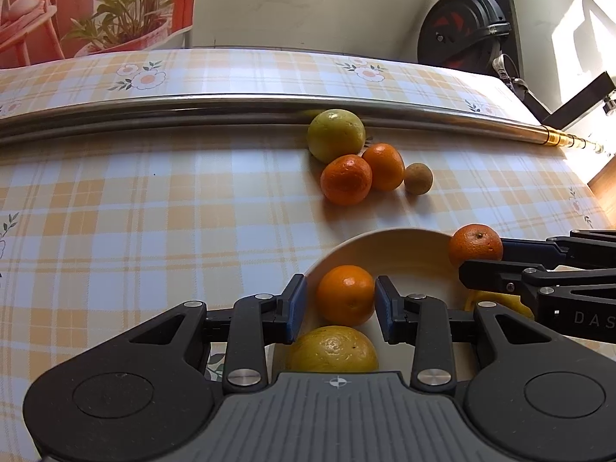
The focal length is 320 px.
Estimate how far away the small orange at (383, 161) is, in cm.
24.8
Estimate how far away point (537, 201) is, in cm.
32.4
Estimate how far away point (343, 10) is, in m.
1.203
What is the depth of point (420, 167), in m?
0.264
